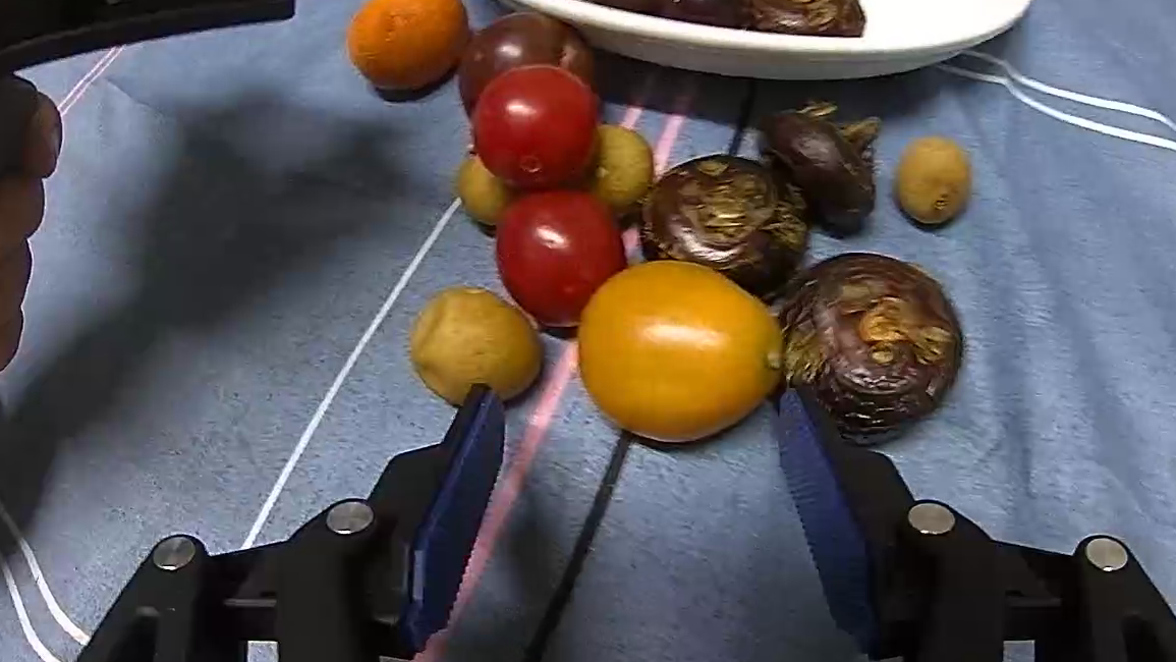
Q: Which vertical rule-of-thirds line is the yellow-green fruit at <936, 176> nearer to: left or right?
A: right
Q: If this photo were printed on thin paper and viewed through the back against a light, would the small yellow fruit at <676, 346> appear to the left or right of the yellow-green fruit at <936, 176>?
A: right
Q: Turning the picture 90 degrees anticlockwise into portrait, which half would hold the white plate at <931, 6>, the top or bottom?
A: top
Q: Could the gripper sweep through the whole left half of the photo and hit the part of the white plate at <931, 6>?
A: no
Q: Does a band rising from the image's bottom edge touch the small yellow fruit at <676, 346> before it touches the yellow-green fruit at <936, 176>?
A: yes
